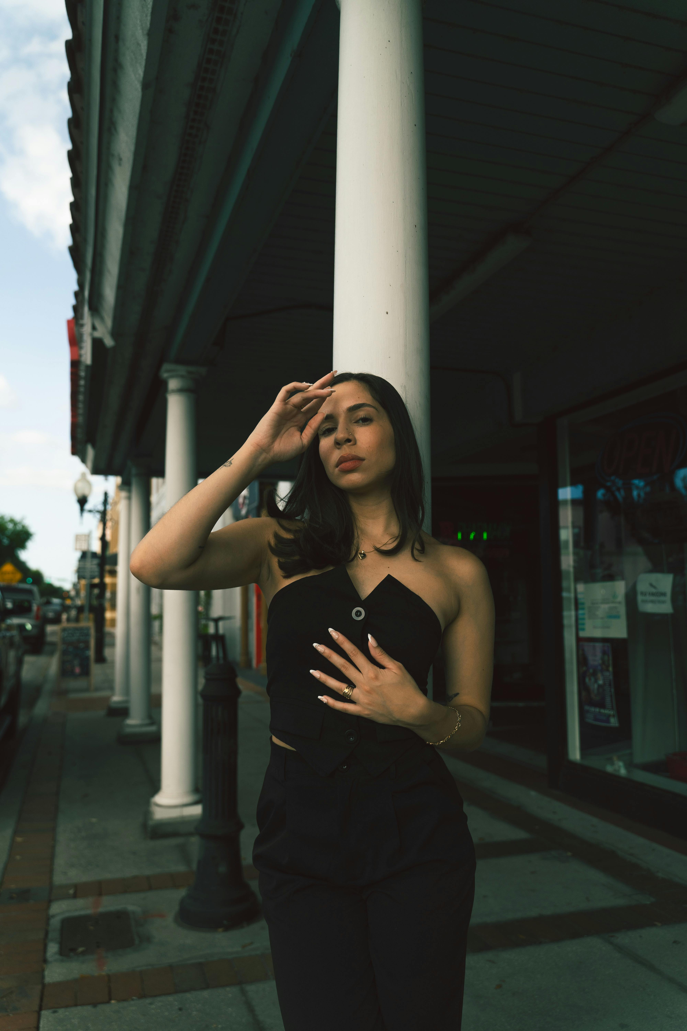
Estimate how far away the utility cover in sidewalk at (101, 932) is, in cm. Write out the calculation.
Endpoints: (60, 938), (133, 928)
Actual span ≈ 35.6 cm
Span in the image = √((133 − 60)² + (938 − 928)²) = 74 px
Focal length ≈ 800 px
Distance from the camera = focal length × actual span / span in the image = 800 × 35.6 / 74 = 384.9 cm
